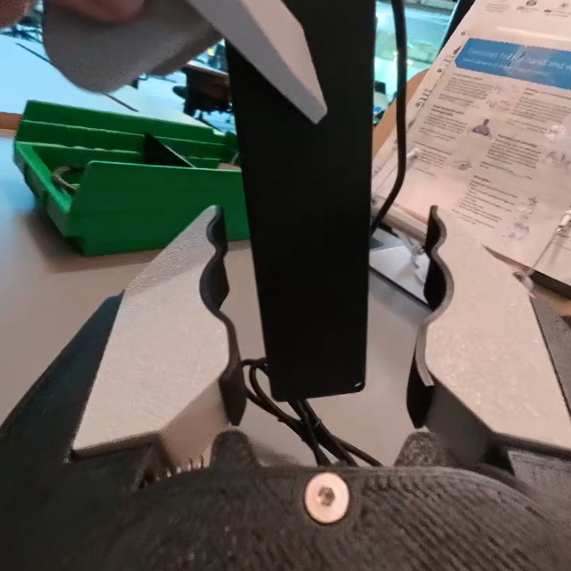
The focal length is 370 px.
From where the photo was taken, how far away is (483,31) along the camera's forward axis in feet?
1.46

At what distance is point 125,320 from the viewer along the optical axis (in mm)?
87

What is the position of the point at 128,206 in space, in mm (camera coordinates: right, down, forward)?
(-150, -82, 377)

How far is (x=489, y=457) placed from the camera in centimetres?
6.4

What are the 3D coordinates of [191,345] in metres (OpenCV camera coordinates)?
(-0.018, 0.011, 0.081)

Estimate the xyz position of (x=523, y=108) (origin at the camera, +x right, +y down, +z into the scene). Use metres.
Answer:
(0.292, -0.218, 0.398)

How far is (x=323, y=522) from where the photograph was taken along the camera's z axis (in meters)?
0.05

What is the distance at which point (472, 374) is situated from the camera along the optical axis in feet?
0.23

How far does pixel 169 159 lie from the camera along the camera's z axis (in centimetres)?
49.7

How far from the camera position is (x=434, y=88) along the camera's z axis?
464 millimetres

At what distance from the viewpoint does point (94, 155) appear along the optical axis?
0.51 m

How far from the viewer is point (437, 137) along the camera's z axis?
1.472ft
